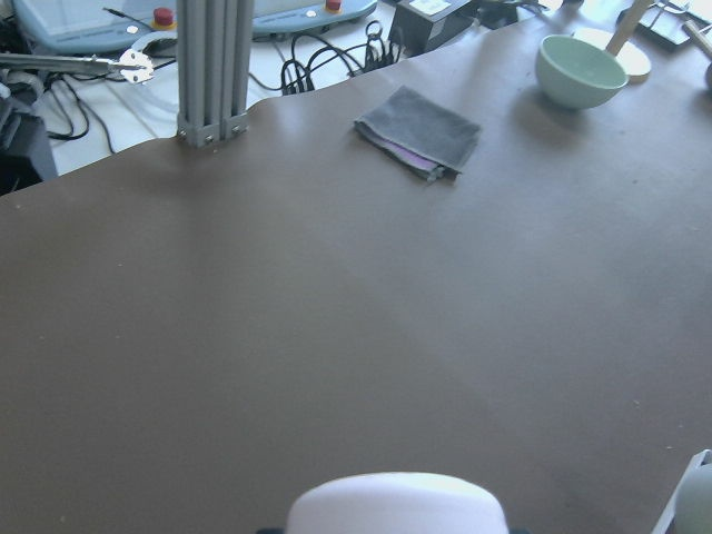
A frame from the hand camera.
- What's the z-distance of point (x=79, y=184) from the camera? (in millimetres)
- 470 millimetres.
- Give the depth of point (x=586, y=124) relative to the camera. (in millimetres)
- 743 millimetres.
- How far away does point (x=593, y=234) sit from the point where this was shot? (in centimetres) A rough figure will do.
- 59 centimetres.
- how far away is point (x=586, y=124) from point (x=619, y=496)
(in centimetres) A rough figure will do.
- 54 centimetres.
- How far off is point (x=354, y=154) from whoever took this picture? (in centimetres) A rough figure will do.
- 58 centimetres.
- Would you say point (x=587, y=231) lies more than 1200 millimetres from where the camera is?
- No.
